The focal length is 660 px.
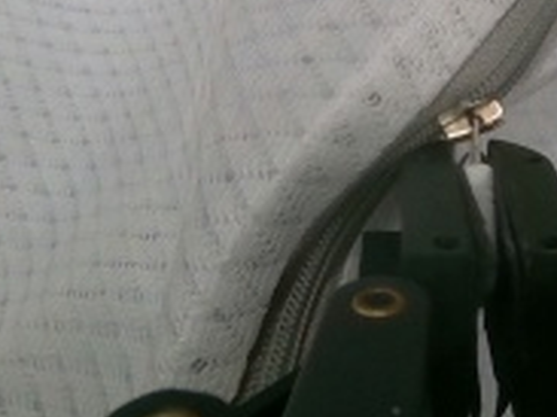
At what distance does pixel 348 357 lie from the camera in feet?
0.208

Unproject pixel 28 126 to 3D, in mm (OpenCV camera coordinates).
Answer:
(-58, -20, 169)

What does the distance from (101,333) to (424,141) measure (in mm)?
72

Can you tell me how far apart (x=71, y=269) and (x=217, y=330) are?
0.192 feet

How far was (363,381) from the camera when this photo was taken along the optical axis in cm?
6.1

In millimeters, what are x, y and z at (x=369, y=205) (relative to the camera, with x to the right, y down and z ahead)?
(15, -1, 109)

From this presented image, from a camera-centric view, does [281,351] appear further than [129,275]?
No

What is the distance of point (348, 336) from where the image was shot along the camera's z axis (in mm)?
66

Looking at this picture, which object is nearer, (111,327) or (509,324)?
(509,324)

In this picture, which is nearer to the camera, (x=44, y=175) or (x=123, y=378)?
(x=123, y=378)

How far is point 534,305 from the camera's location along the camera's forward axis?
0.233ft

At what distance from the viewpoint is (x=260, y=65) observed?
0.388 feet

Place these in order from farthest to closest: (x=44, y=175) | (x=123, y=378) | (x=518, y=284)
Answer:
(x=44, y=175)
(x=123, y=378)
(x=518, y=284)

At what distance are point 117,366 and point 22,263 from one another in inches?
1.75

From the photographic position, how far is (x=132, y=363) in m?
0.125

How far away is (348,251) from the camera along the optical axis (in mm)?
112

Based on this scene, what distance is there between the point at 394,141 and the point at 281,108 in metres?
0.021

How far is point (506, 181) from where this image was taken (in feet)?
0.289

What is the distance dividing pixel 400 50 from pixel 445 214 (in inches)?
1.08

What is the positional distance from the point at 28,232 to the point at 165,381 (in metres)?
0.064

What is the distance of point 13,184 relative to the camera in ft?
0.540

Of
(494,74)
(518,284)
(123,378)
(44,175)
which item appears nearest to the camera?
(518,284)

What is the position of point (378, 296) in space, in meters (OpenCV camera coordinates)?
(0.011, 0.010, 0.072)
